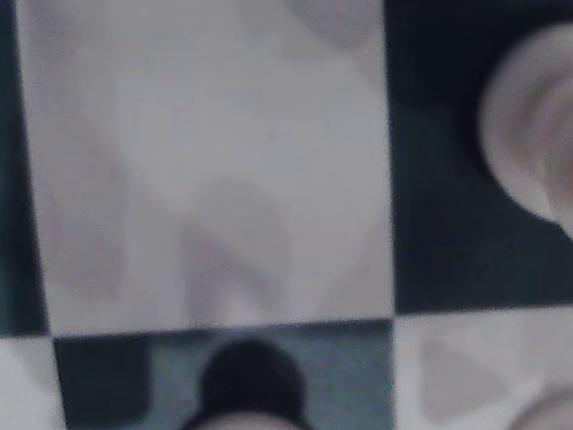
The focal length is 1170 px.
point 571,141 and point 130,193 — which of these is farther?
point 130,193

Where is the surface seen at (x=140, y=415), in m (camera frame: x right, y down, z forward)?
(-0.017, 0.022, 0.129)

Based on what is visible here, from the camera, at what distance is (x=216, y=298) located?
12.5cm

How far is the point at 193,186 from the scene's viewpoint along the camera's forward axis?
0.400 ft

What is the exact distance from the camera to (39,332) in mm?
126

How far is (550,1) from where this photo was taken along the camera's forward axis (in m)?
0.116

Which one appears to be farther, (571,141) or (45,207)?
(45,207)

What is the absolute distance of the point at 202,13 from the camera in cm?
11.7

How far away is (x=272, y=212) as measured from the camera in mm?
123

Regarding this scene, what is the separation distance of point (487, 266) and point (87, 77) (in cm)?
4.7

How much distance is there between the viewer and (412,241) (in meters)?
0.124

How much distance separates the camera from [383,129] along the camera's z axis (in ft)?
0.395

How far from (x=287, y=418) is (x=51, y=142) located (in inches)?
1.59

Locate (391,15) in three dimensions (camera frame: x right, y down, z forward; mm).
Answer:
(10, -20, 117)

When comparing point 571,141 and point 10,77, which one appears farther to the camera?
point 10,77

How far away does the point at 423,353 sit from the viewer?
127mm

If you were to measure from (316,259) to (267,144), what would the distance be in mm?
14

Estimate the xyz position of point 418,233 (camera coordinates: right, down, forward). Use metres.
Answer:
(0.014, 0.002, 0.123)

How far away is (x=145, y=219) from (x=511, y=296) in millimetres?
40
